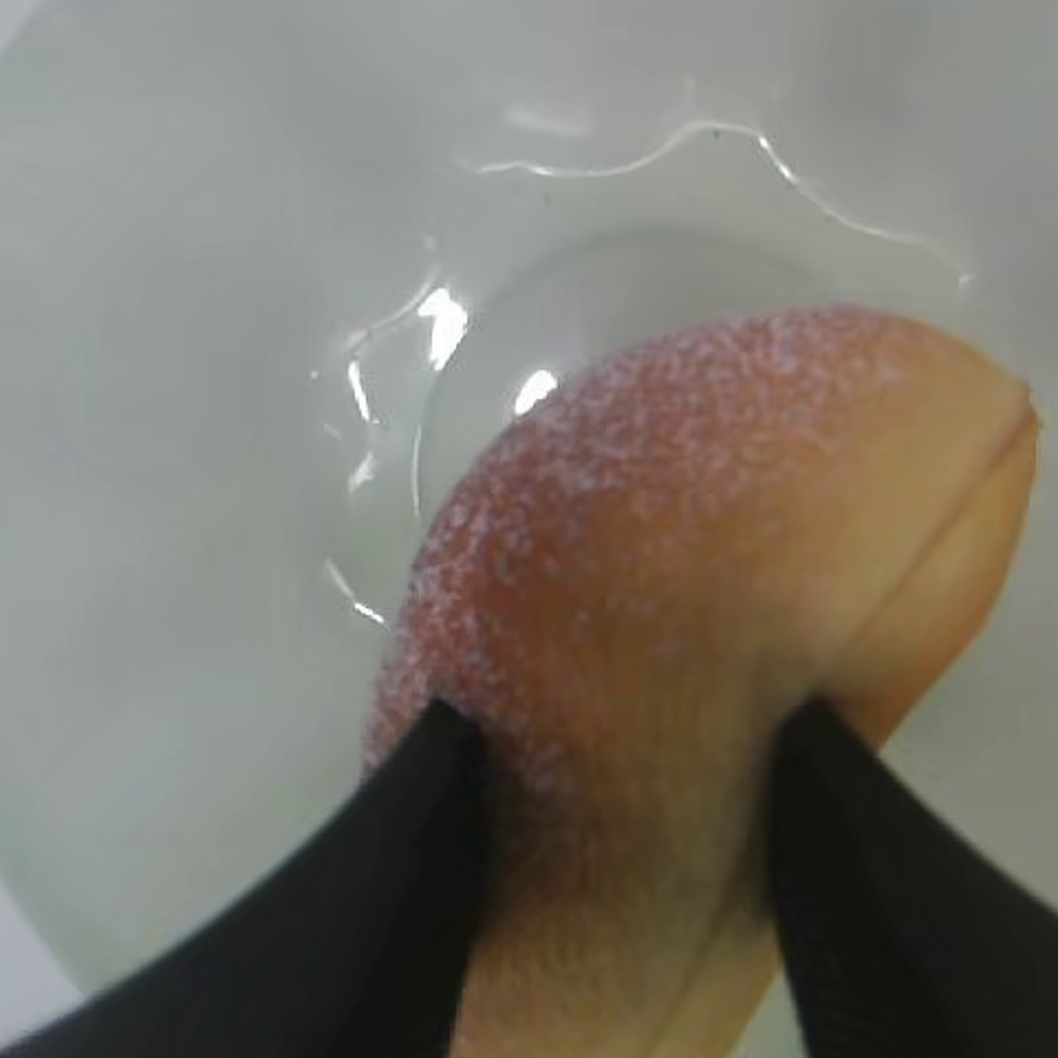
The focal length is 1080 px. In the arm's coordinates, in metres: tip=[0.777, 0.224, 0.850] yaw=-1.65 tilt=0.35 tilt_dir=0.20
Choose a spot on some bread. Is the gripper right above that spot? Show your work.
Bread: pixel (761, 516)
Spot straight below the gripper: (628, 778)
Gap right in the image ≈ 0.014 m
Gap up in the image ≈ 0.030 m
Image right, in the arm's axes = (cos(yaw), sin(yaw)) = (cos(-1.65), sin(-1.65)) = (-0.079, -0.997)
Image up, in the arm's axes = (-sin(yaw), cos(yaw)) = (0.997, -0.079)
Move = gap right * image right + gap up * image up = 0.014 * (-0.079, -0.997) + 0.030 * (0.997, -0.079) = (0.029, -0.016) m
Goal = tip + move = (0.777, 0.224) + (0.029, -0.016) = (0.806, 0.208) m
Distance to move = sqrt(0.029^2 + (-0.016)^2) = 0.033 m
Lined up (within 0.02 m)? 0.033 >= 0.02, so no
